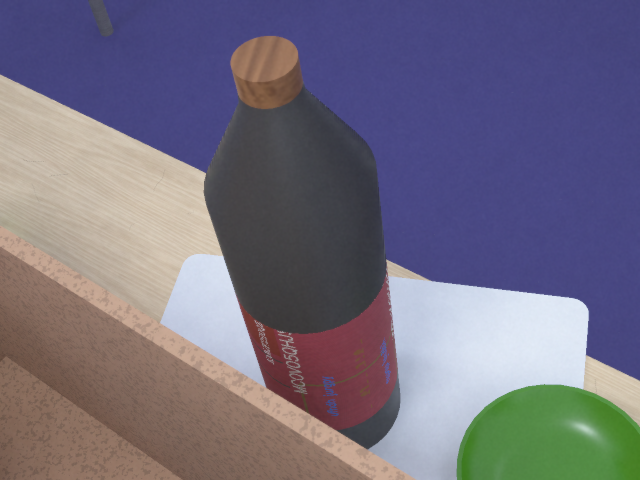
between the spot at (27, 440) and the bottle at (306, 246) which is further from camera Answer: spot at (27, 440)
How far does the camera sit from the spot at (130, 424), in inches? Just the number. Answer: 23.9
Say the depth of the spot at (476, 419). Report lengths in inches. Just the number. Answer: 24.1
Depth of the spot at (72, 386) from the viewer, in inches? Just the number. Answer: 25.0
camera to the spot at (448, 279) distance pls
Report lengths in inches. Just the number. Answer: 59.3
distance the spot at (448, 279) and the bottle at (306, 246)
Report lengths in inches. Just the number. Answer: 42.5
